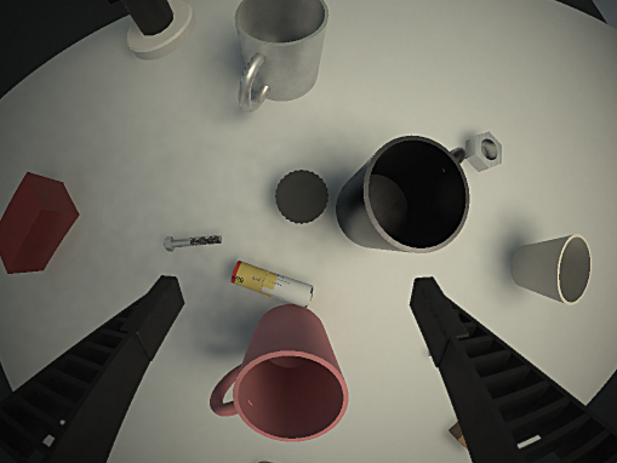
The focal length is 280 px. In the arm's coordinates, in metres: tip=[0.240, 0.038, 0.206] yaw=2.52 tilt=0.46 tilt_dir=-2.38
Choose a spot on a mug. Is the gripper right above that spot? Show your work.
Mug: at (286, 382)
Where the gripper would land: (292, 262)
Error right in the image ≈ -0.008 m
Error up in the image ≈ -0.103 m
Image right, in the arm's axes = (cos(yaw), sin(yaw)) = (cos(2.52), sin(2.52)) = (-0.813, 0.582)
Image up, in the arm's axes = (-sin(yaw), cos(yaw)) = (-0.582, -0.813)
Move = error right × image right + error up × image up = -0.008 × (-0.813, 0.582) + (-0.103) × (-0.582, -0.813) = (0.066, 0.079) m
Target = tip + move = (0.240, 0.038) + (0.066, 0.079) = (0.306, 0.117) m
Distance to move = √(0.066² + 0.079²) = 0.103 m
Lined up (within 0.02 m)? 0.103 ≥ 0.02, so no
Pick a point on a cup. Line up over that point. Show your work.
Cup: at (544, 267)
Where the gripper would land: (292, 262)
Error right in the image ≈ 0.245 m
Error up in the image ≈ -0.015 m
Image right, in the arm's axes = (cos(yaw), sin(yaw)) = (cos(2.52), sin(2.52)) = (-0.813, 0.582)
Image up, in the arm's axes = (-sin(yaw), cos(yaw)) = (-0.582, -0.813)
Move = error right × image right + error up × image up = 0.245 × (-0.813, 0.582) + (-0.015) × (-0.582, -0.813) = (-0.190, 0.155) m
Target = tip + move = (0.240, 0.038) + (-0.190, 0.155) = (0.050, 0.193) m
Distance to move = √((-0.190)² + 0.155²) = 0.245 m
Lined up already (within 0.02 m)? 0.245 ≥ 0.02, so no
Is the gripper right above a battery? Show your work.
Battery: at (272, 284)
Where the gripper would land: (292, 262)
Error right in the image ≈ -0.018 m
Error up in the image ≈ -0.016 m
Image right, in the arm's axes = (cos(yaw), sin(yaw)) = (cos(2.52), sin(2.52)) = (-0.813, 0.582)
Image up, in the arm's axes = (-sin(yaw), cos(yaw)) = (-0.582, -0.813)
Move = error right × image right + error up × image up = -0.018 × (-0.813, 0.582) + (-0.016) × (-0.582, -0.813) = (0.024, 0.003) m
Target = tip + move = (0.240, 0.038) + (0.024, 0.003) = (0.264, 0.041) m
Distance to move = √(0.024² + 0.003²) = 0.024 m
Lined up (within 0.02 m)? 0.024 ≥ 0.02, so no
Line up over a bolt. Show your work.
Bolt: at (190, 241)
Where the gripper would land: (292, 262)
Error right in the image ≈ -0.094 m
Error up in the image ≈ 0.018 m
Image right, in the arm's axes = (cos(yaw), sin(yaw)) = (cos(2.52), sin(2.52)) = (-0.813, 0.582)
Image up, in the arm's axes = (-sin(yaw), cos(yaw)) = (-0.582, -0.813)
Move = error right × image right + error up × image up = -0.094 × (-0.813, 0.582) + 0.018 × (-0.582, -0.813) = (0.066, -0.069) m
Target = tip + move = (0.240, 0.038) + (0.066, -0.069) = (0.306, -0.031) m
Distance to move = √(0.066² + (-0.069)²) = 0.095 m
Lined up already (within 0.02 m)? 0.095 ≥ 0.02, so no
